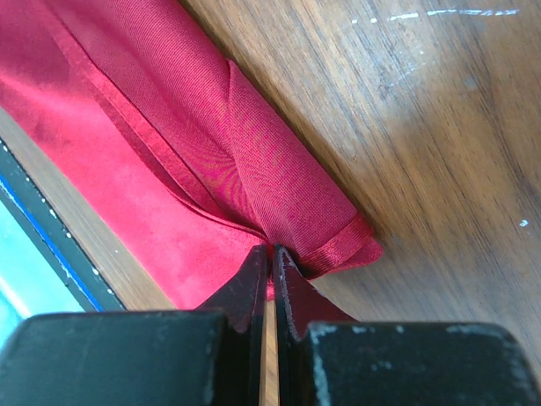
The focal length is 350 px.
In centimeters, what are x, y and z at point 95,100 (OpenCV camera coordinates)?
(-9.1, -5.3, 18.1)

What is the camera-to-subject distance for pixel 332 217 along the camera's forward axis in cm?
11.7

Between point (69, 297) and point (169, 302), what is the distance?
231 millimetres

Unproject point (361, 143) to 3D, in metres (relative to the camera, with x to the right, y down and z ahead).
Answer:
(0.029, -0.019, 0.110)

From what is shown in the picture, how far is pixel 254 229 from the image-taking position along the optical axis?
0.152 meters

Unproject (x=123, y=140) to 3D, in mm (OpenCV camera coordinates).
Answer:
(-80, -34, 189)

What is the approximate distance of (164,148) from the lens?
16.0 cm

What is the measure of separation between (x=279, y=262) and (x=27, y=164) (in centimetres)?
28.3

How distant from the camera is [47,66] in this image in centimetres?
19.3

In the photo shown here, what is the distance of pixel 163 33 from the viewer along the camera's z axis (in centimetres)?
12.6

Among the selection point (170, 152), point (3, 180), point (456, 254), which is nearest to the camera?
point (456, 254)

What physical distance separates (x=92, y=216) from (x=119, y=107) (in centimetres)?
13.7

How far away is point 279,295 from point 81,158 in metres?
0.184

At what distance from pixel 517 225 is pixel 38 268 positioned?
51.2 centimetres

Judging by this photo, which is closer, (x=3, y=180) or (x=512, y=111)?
(x=512, y=111)

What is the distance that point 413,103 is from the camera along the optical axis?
95mm

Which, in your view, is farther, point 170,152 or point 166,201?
point 166,201

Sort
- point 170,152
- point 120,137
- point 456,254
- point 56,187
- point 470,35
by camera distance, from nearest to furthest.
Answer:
point 470,35 → point 456,254 → point 170,152 → point 120,137 → point 56,187

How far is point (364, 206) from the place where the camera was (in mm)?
121

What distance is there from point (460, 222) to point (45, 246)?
404 mm

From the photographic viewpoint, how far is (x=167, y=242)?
20.6cm

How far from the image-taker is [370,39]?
0.094 m

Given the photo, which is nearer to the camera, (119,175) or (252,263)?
(252,263)
